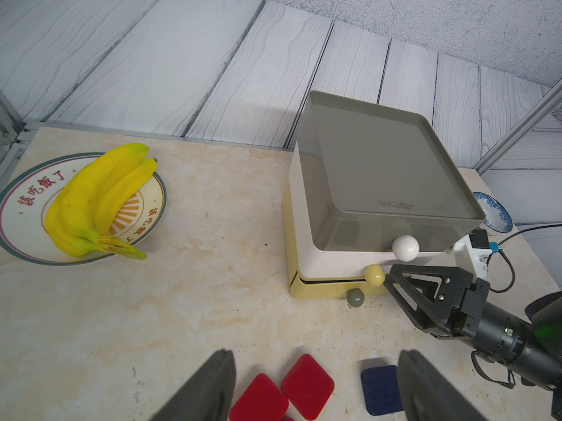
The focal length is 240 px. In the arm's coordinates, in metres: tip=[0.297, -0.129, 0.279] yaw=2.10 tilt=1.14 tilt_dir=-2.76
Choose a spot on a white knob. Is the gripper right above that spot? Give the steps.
White knob: pixel (405, 244)
Spot straight below the gripper: (250, 394)
Offset right in the picture ≈ 0.135 m
Offset up in the picture ≈ 0.122 m
Picture right, in the arm's axes = (cos(yaw), sin(yaw)) = (cos(2.10), sin(2.10)) = (-0.505, 0.863)
Picture up, in the arm's axes = (-sin(yaw), cos(yaw)) = (-0.863, -0.505)
Move = offset right * picture right + offset up * picture up = 0.135 * (-0.505, 0.863) + 0.122 * (-0.863, -0.505) = (-0.173, 0.055) m
Goal = tip + move = (0.297, -0.129) + (-0.173, 0.055) = (0.124, -0.074) m
Length of the move = sqrt((-0.173)^2 + 0.055^2) = 0.182 m
Lined up (within 0.02 m)? 0.182 >= 0.02, so no
